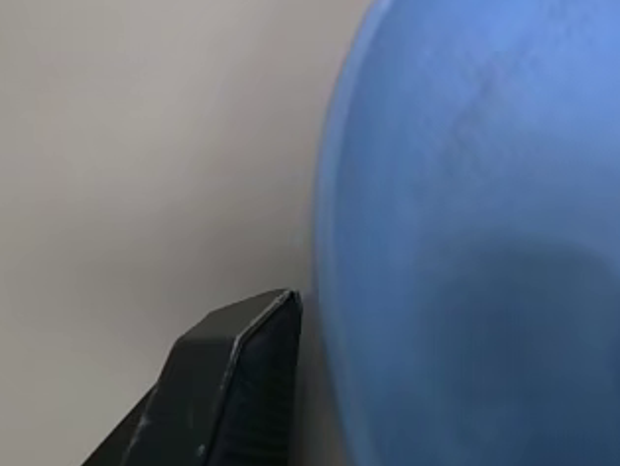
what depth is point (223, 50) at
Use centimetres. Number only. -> 13.5
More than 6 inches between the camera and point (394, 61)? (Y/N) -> N
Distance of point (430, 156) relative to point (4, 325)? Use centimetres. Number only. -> 6.4
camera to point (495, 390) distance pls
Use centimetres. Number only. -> 9.6
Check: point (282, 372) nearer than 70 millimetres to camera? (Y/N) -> N
